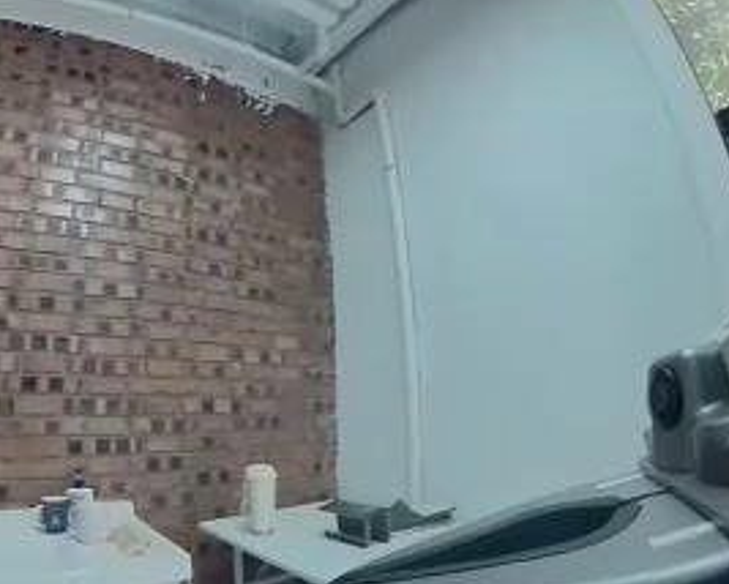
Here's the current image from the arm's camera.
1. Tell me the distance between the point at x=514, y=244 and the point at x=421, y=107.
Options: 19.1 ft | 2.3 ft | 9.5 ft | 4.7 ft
2.3 ft
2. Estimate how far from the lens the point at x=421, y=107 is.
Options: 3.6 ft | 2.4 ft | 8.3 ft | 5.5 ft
5.5 ft
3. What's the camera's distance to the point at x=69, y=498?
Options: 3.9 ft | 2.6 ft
2.6 ft
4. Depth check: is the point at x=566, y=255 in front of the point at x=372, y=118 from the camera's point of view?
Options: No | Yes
Yes
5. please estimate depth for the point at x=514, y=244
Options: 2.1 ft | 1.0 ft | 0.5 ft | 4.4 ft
4.4 ft
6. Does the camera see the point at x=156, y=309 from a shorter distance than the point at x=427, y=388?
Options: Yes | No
Yes
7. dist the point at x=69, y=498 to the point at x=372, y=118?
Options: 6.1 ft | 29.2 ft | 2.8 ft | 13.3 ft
6.1 ft
